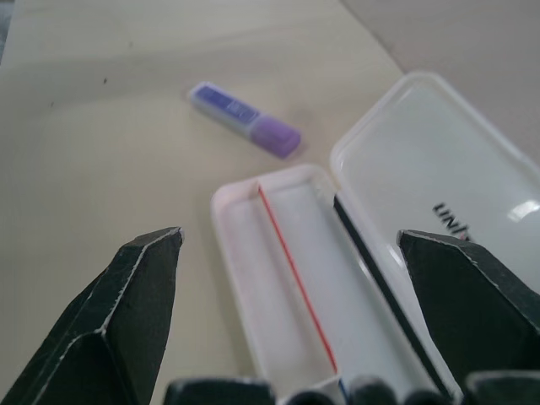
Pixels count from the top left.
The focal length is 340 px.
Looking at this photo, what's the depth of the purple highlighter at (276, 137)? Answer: 26.7 cm
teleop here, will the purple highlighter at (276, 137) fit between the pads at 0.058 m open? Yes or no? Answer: yes
